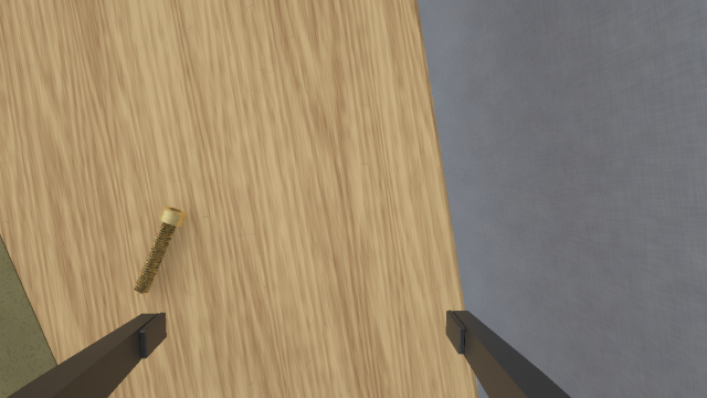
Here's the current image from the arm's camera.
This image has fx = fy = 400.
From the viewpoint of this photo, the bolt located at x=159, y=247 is 16.1 cm away.
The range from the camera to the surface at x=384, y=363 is 17.1 cm.
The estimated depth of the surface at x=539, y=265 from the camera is 48.6 cm.
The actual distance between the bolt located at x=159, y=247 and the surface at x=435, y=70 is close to 74.4 cm.
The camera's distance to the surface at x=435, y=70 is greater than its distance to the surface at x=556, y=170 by 39.1 cm.
